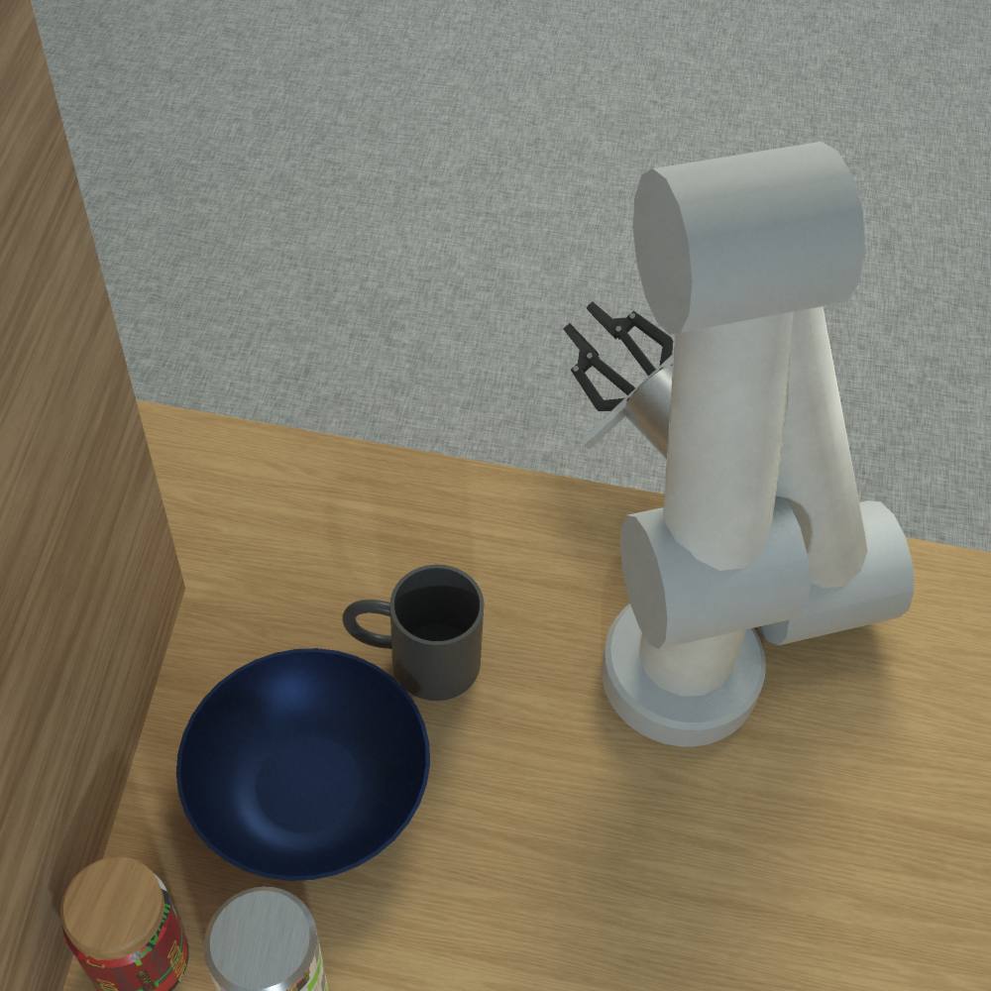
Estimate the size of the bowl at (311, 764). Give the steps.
Actual span ≈ 17.4 cm
Edges: (176, 764), (429, 764)
Span in the image = 429 − 176 = 253 px
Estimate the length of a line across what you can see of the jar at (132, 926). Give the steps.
Actual span ≈ 6.3 cm
Edges: (72, 951), (174, 909)
Span in the image = √((174 − 72)² + (951 − 909)²) = 110 px
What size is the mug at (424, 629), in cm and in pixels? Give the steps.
Actual span ≈ 8.6 cm
Edges: (392, 662), (474, 580)
Span in the image = √((474 − 392)² + (662 − 580)²) = 116 px
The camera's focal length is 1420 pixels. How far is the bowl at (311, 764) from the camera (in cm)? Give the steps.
Distance from the camera = focal length × actual span ÷ span in the image = 1420 × 17.4 ÷ 253 = 97.7 cm
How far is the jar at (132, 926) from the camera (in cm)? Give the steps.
Distance from the camera = focal length × actual span ÷ span in the image = 1420 × 6.3 ÷ 110 = 81.3 cm
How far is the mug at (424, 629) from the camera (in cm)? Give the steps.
Distance from the camera = focal length × actual span ÷ span in the image = 1420 × 8.6 ÷ 116 = 105.3 cm
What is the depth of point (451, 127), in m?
2.614
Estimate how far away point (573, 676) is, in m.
1.076
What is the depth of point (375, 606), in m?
1.020
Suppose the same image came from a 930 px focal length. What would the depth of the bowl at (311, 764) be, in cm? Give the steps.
Distance from the camera = focal length × actual span ÷ span in the image = 930 × 17.4 ÷ 253 = 64.0 cm
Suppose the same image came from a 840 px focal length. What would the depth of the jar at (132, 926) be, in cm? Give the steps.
Distance from the camera = focal length × actual span ÷ span in the image = 840 × 6.3 ÷ 110 = 48.1 cm
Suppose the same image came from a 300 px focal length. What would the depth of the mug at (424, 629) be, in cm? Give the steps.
Distance from the camera = focal length × actual span ÷ span in the image = 300 × 8.6 ÷ 116 = 22.2 cm
